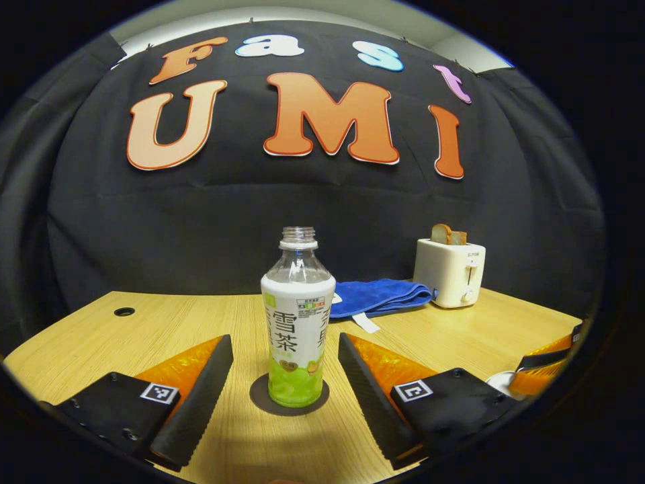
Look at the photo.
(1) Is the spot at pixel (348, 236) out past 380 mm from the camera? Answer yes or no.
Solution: yes
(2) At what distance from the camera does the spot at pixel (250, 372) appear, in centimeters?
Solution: approx. 21.4 cm
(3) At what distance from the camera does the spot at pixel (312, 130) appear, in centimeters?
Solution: approx. 44.7 cm
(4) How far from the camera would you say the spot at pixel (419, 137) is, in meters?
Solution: approx. 0.540 m
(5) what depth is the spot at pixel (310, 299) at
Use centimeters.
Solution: approx. 13.4 cm
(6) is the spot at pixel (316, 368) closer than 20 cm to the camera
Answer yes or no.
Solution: yes
